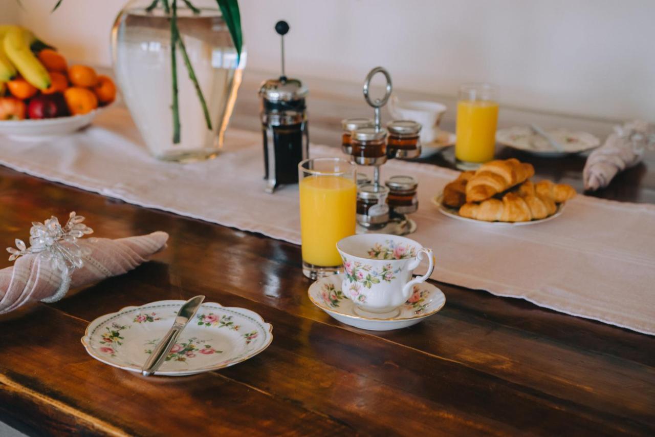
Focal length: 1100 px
From the viewpoint of this shot, is the french press near [283, 124] under 8 feet away? Return a boolean.
true
Let me know whether the surface at [277, 258] is farther from the camera than 8.7 feet. Return a boolean.
false
If I drew a straight line from the croissant near [509, 208] to the floral teacup near [381, 270], how long would it be? Round it.
1 foot
The french press near [283, 124] is how far from the tall drinking glass near [325, 212]? Round it.
1 foot
